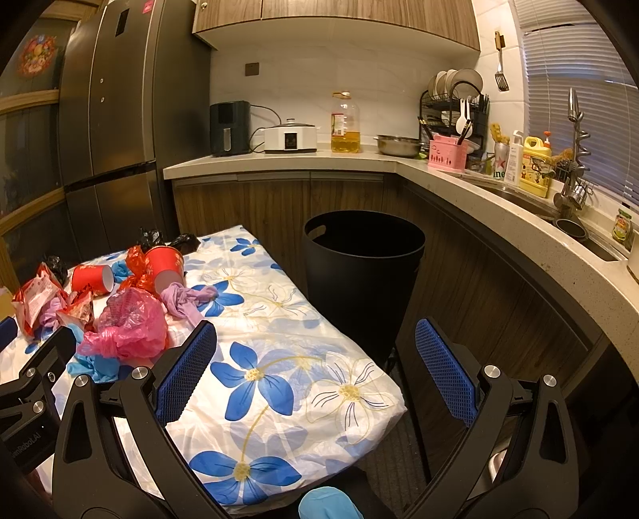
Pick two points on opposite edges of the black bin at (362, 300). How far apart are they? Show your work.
Real size: about 19.2 cm
Edges: (306, 267), (409, 297)
Apparent size = sqrt((409 - 306)^2 + (297 - 267)^2) = 107 px
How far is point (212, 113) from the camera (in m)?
1.05
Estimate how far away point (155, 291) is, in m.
0.30
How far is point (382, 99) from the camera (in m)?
1.24
